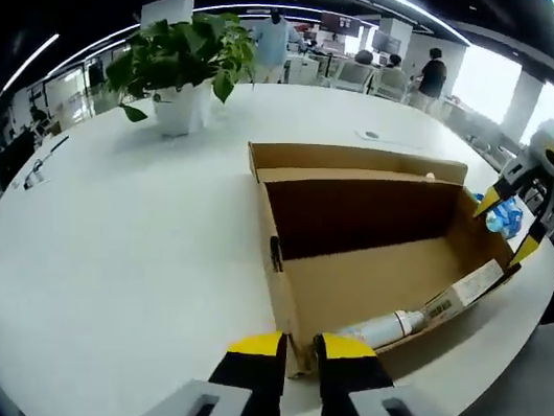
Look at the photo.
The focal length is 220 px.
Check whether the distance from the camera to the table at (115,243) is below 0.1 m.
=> No.
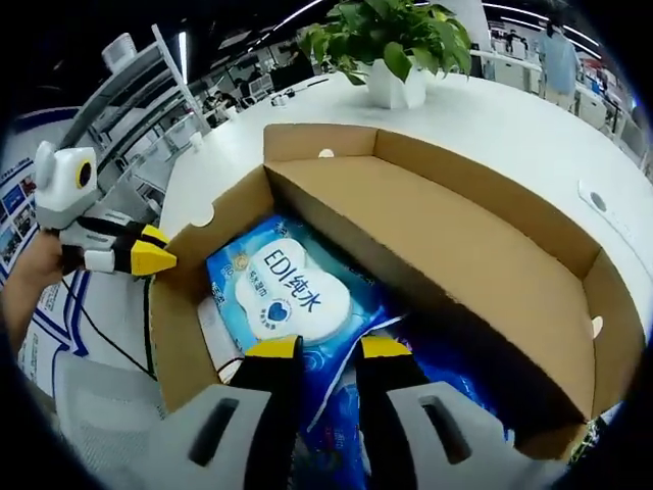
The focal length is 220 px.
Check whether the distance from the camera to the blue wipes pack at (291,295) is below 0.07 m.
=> No.
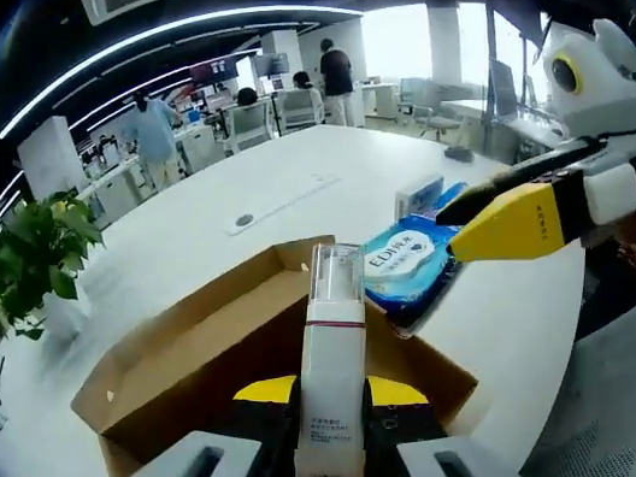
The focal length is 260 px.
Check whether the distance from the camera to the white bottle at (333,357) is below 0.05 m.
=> No.
